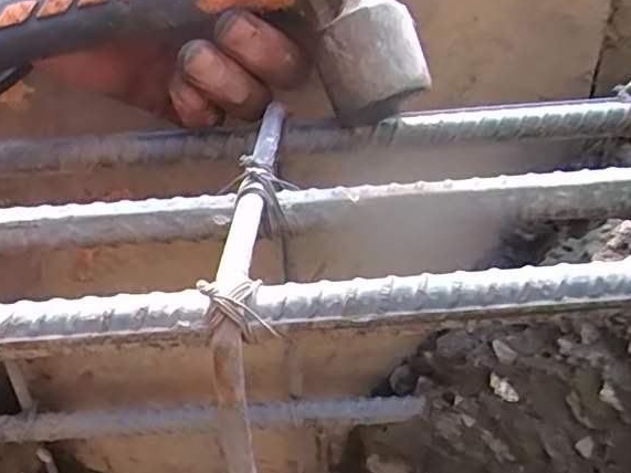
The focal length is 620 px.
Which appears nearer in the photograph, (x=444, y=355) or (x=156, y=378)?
(x=444, y=355)

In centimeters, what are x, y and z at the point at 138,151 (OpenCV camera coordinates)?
(-7.4, -3.5, 24.9)

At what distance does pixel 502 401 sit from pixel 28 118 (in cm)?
27.4

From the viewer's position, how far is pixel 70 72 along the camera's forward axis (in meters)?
0.25

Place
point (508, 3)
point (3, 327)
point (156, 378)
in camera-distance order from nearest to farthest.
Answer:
point (3, 327) < point (508, 3) < point (156, 378)

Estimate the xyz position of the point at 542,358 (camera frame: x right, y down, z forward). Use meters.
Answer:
(0.099, 0.054, 0.286)

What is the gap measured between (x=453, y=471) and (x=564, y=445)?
75 mm

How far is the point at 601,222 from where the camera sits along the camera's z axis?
20.3 centimetres

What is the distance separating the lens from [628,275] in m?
0.16

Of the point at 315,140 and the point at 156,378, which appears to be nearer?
the point at 315,140

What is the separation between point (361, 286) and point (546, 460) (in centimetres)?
18.7

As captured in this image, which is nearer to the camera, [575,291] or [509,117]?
[575,291]

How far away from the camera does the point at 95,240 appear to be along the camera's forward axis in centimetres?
18.8

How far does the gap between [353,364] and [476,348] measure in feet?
0.31

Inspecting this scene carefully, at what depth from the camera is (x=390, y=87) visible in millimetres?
223

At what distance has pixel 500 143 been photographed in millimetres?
267

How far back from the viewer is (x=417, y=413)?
13.75 inches

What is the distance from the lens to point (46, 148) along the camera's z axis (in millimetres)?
244

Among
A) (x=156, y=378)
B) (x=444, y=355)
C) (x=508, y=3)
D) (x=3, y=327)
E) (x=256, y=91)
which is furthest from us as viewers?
(x=156, y=378)

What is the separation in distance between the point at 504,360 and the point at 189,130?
18.1cm

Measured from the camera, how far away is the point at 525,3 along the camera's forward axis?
29.1 centimetres

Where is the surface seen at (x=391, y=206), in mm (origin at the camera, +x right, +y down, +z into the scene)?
(23, -9, 194)

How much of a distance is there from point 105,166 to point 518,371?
20.7cm
